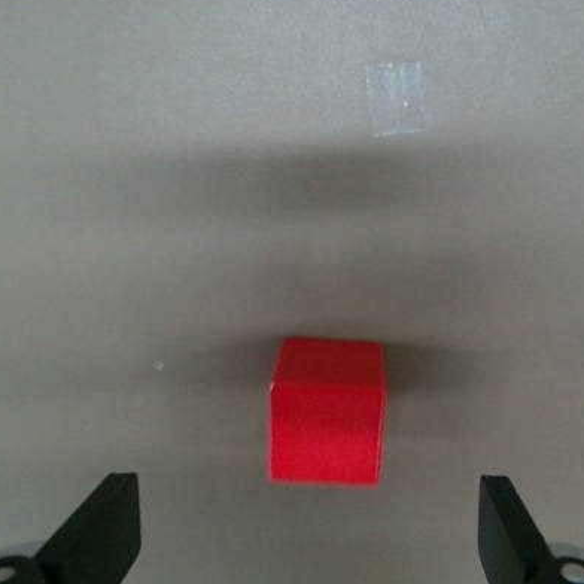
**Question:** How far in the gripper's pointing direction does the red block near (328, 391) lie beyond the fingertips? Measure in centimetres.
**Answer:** Approx. 7.4 centimetres.

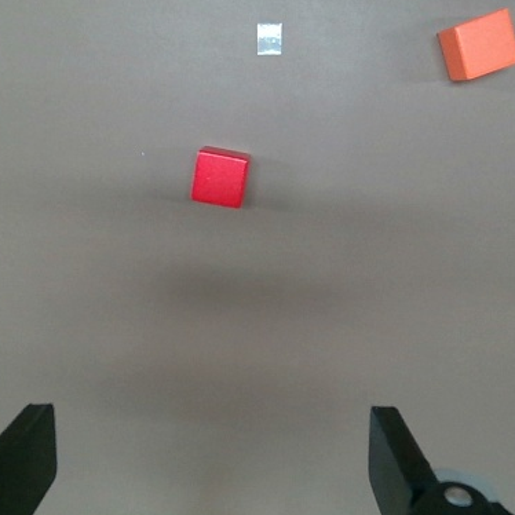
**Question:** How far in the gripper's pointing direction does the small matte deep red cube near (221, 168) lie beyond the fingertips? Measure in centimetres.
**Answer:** Approx. 35.2 centimetres.

